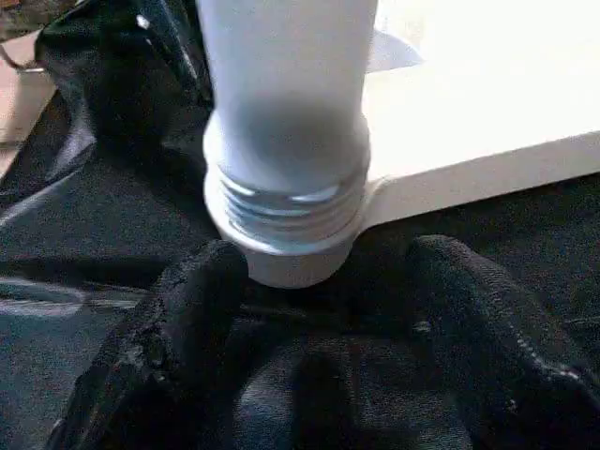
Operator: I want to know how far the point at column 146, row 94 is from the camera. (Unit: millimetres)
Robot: 192mm
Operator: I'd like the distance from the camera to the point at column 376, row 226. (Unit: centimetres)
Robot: 15.2cm
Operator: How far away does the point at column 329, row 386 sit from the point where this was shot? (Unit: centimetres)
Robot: 12.0cm
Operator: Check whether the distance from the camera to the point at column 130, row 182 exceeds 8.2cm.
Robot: Yes
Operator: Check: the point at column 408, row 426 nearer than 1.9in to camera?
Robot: No
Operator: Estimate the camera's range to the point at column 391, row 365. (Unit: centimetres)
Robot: 12.4cm
